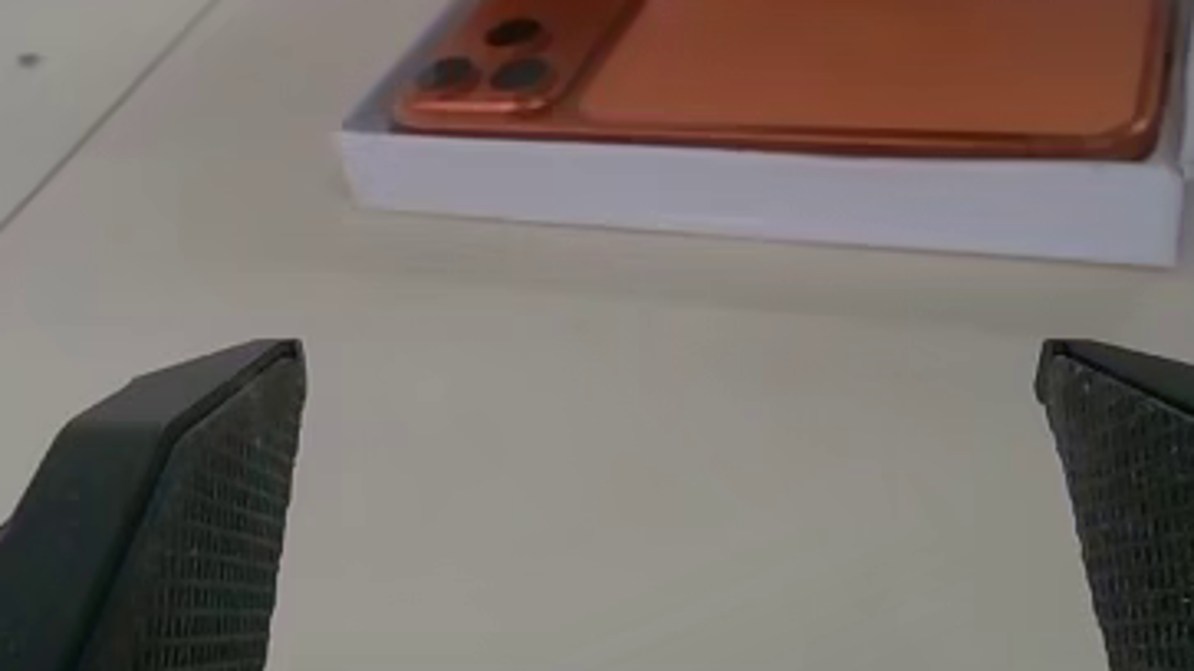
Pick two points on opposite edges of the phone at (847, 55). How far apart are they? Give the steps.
Actual size: about 15.6 cm
Endpoints: (429, 55), (1169, 55)
Size in pixels = 1169 - 429 = 740 px
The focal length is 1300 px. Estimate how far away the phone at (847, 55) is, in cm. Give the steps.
Distance = focal length * actual size / size in pixels = 1300 * 15.6 / 740 = 27.4 cm
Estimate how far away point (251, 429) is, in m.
0.091
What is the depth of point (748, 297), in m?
0.245
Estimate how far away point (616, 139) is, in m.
0.262
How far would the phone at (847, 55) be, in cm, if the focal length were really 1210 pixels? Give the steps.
Distance = focal length * actual size / size in pixels = 1210 * 15.6 / 740 = 25.5 cm
